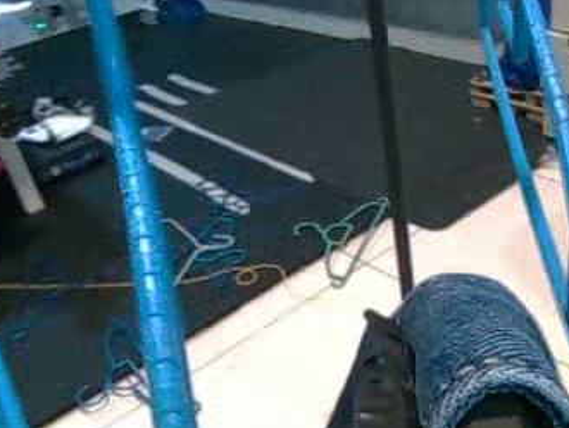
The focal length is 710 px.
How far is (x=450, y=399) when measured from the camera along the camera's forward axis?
0.229 feet

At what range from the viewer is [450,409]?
0.226 feet

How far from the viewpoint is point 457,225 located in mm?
1422

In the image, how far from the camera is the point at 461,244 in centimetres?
136.9

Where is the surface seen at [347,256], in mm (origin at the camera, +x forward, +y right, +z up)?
(1384, 125, -84)

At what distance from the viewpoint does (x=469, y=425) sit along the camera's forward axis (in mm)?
66

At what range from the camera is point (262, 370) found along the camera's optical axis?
1.161 meters

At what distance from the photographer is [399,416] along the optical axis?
0.235ft

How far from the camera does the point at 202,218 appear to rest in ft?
5.103

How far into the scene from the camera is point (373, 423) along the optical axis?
0.070 m
